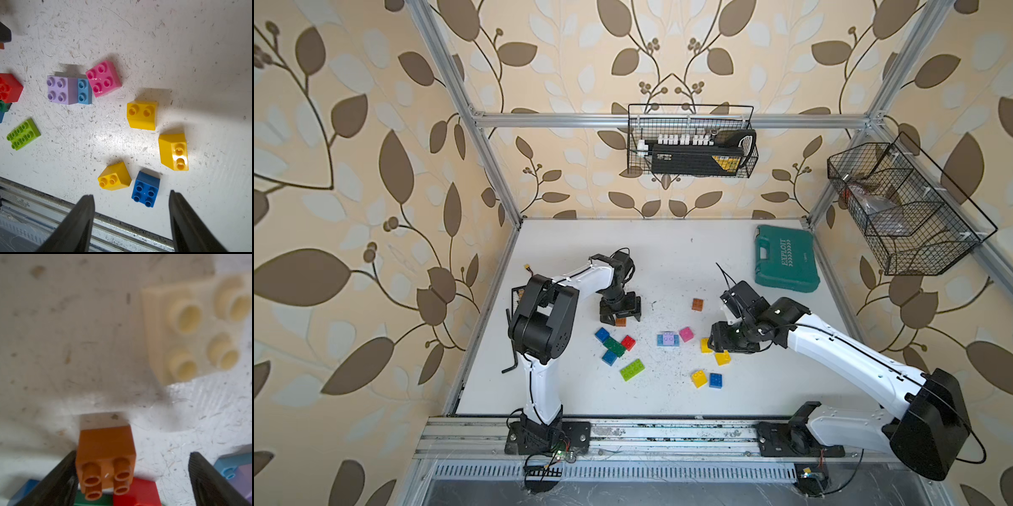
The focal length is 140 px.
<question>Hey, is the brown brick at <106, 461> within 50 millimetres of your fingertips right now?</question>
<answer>Yep.</answer>
